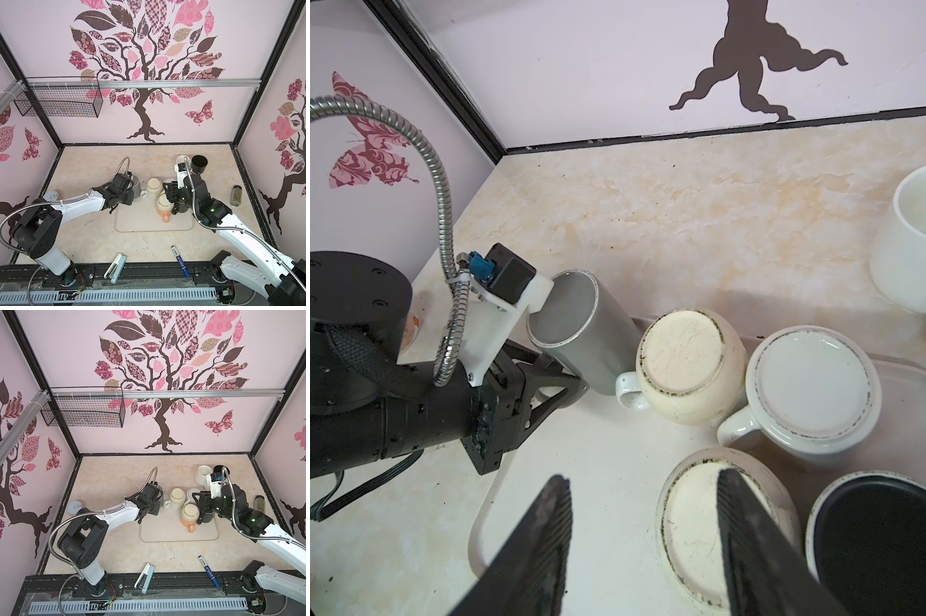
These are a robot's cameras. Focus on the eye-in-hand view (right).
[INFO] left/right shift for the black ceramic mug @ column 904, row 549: right 0.126 m
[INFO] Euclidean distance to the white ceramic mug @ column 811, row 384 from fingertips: 0.176 m
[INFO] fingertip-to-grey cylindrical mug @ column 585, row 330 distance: 0.197 m
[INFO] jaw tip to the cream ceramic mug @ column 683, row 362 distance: 0.168 m
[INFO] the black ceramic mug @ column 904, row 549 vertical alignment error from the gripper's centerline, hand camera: down 0.088 m
